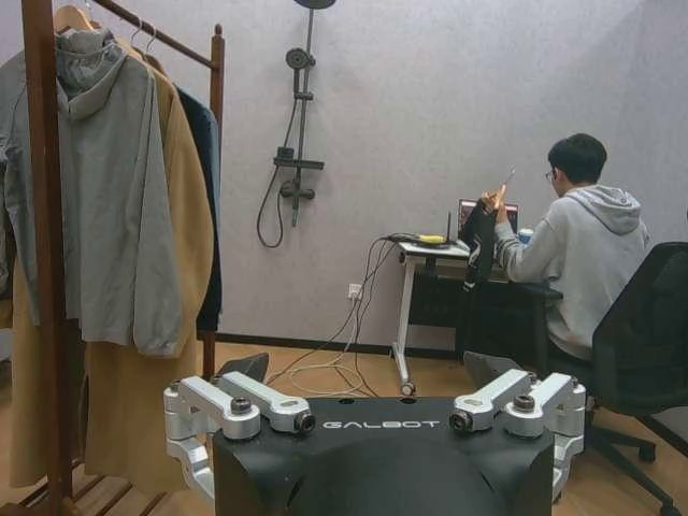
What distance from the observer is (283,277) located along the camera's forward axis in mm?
2444

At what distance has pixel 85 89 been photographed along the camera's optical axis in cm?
86.1

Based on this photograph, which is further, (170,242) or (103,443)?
(103,443)

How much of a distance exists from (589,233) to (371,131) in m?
1.294

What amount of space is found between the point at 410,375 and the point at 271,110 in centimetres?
161.6

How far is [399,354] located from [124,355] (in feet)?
5.164

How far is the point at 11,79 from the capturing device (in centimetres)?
91.9

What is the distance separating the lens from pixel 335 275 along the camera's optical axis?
8.038 feet

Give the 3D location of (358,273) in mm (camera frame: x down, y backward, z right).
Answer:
(60, -2450, 75)

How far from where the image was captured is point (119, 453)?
3.351 feet

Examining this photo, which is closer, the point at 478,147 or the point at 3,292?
the point at 3,292

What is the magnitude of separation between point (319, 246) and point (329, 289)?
258mm

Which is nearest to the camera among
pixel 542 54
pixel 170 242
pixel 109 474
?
pixel 170 242

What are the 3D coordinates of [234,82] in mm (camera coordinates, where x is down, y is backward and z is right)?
(-970, -2250, -592)

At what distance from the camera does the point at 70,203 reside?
0.918 metres

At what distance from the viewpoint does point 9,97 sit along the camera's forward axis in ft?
3.006

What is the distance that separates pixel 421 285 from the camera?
2235 mm

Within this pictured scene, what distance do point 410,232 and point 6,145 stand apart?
1871mm

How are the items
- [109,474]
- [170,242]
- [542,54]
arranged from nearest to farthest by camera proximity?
[170,242], [109,474], [542,54]

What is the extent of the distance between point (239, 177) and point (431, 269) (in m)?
1.166

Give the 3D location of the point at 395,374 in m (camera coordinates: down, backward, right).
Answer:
(0.601, -2.277, 0.267)

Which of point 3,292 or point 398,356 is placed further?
point 398,356

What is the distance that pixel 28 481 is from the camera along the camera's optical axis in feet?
3.375
